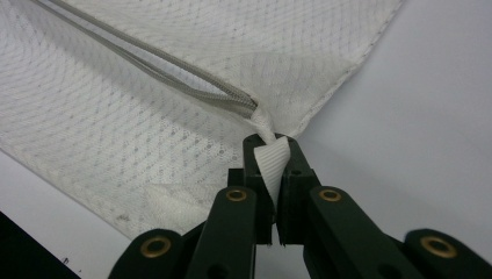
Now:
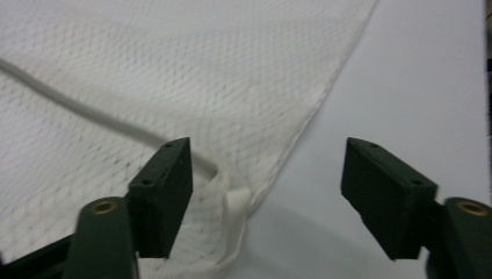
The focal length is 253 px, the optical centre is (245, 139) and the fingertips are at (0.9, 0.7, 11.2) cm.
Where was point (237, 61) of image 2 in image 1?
[269, 7]
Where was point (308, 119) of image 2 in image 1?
[347, 74]
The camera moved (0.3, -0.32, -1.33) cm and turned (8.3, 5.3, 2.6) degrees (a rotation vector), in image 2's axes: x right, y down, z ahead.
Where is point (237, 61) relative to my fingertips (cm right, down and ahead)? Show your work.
In image 1: (269, 7)
Lens distortion: small
Corrected for the turn = (269, 7) rotated by (-8.3, -5.3, -2.6) degrees = (240, 51)
Disparity in y = 51 − 61 = -10 px
Pixels from centre = 51 − 139 = -88 px
Depth = (focal length × move down − pixels from centre × move ahead) ÷ disparity = (253 × (-0.32) − (-88) × (-1.33)) ÷ (-10) = (-80.96 − 117.04) ÷ (-10) = -198 ÷ (-10) = 19.8 cm
Right of the camera = (x − centre x) × depth ÷ focal length = (237 − 245) × 19.8 ÷ 253 = -0.6 cm
Down from the camera = (y − centre y) × depth ÷ focal length = (61 − 139) × 19.8 ÷ 253 = -6.1 cm
Offset = (right, down, depth) − fingertips = (-0.6, -6.1, 19.8) − (0.9, 0.7, 11.2) = (-1.5, -6.8, 8.6) cm
Would closing now pinch that exact spot? no
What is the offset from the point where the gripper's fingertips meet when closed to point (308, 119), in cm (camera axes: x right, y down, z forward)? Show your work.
In image 1: (347, 74)
Lens distortion: small
Corrected for the turn = (347, 74) rotated by (-8.3, -5.3, -2.6) degrees = (316, 110)
Disparity in y = 110 − 119 = -9 px, too small to triangulate
Depth ≈ 17.6 cm
Right of the camera = (x − centre x) × depth ÷ focal length = (308 − 245) × 17.6 ÷ 253 = 4.4 cm
Down from the camera = (y − centre y) × depth ÷ focal length = (119 − 139) × 17.6 ÷ 253 = -1.4 cm
Offset = (right, down, depth) − fingertips = (4.4, -1.4, 17.6) − (0.9, 0.7, 11.2) = (3.5, -2.1, 6.4) cm
Would closing now pinch that exact spot? no
